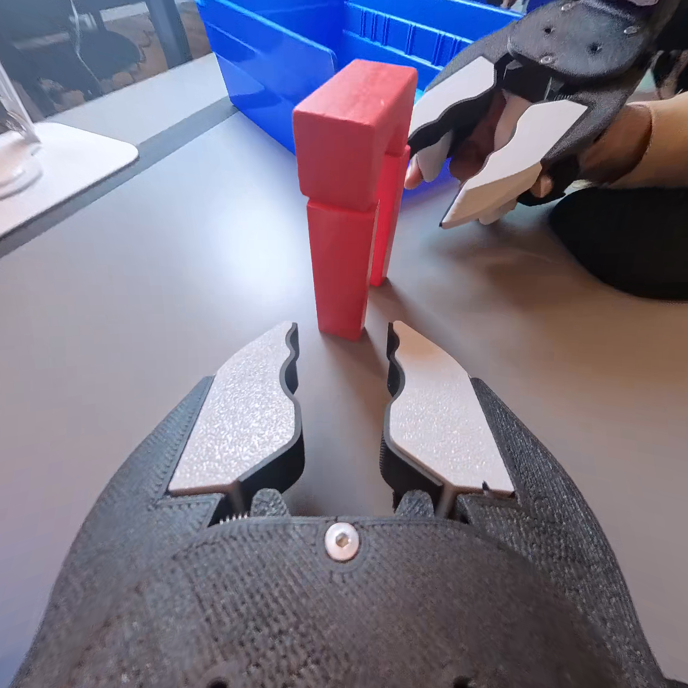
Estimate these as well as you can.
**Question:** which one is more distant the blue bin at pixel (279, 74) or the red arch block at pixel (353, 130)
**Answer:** blue bin

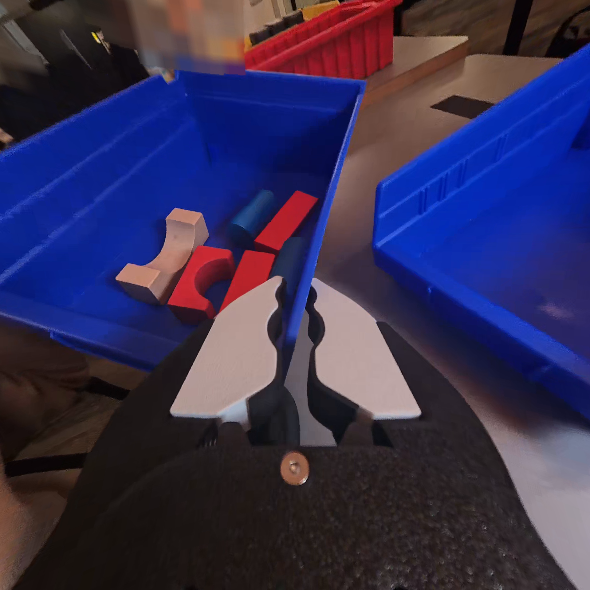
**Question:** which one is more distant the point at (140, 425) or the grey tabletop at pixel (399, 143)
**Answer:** grey tabletop at pixel (399, 143)

